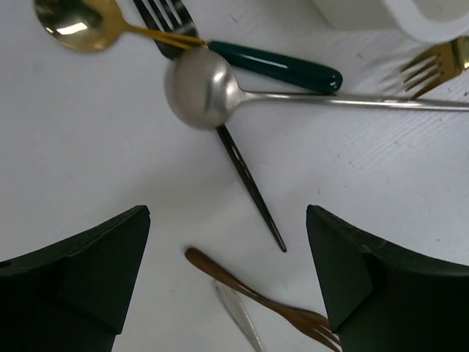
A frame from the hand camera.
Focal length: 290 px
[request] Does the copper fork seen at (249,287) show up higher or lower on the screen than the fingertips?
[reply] lower
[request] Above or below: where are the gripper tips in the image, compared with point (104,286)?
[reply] above
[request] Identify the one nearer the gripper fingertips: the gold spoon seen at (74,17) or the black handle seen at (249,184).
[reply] the black handle
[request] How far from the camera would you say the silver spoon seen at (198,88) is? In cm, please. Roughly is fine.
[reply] 18 cm
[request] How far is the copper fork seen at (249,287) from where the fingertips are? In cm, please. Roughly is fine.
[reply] 12 cm
